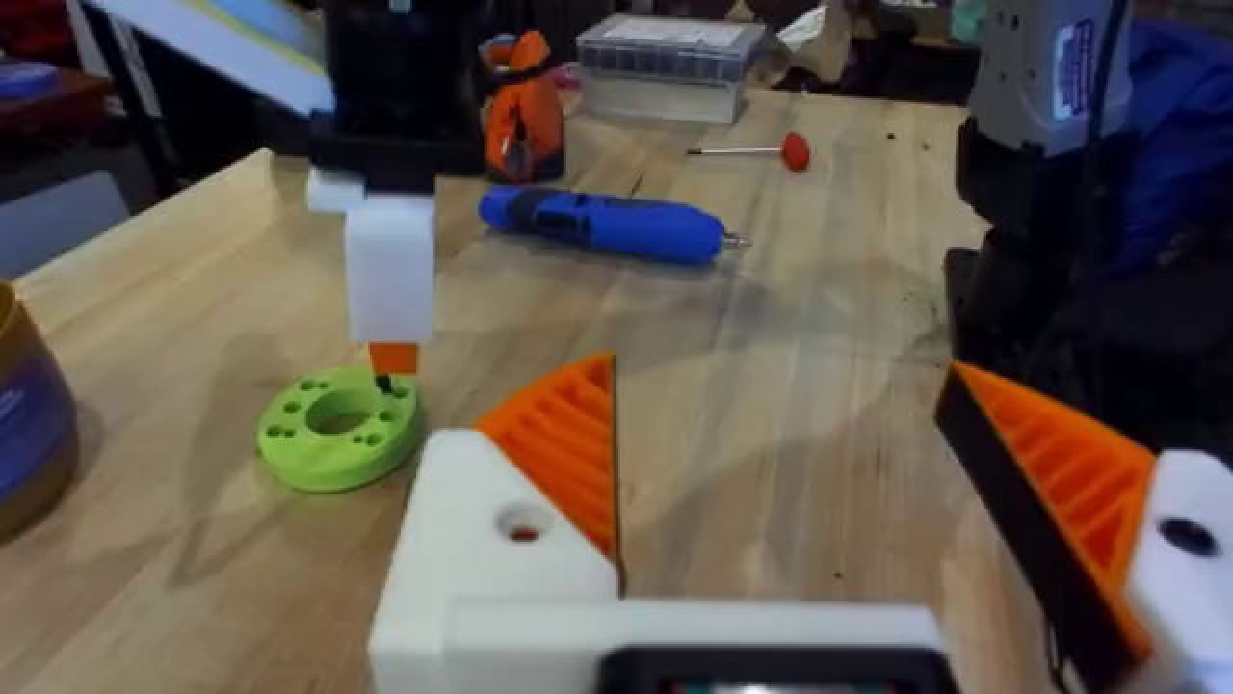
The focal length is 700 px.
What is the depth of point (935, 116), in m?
0.830
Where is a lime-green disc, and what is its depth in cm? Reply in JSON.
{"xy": [340, 432], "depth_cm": 40.9}
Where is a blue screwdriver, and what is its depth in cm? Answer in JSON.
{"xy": [657, 230], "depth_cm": 53.7}
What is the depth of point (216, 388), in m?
0.445
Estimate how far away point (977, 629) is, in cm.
31.0
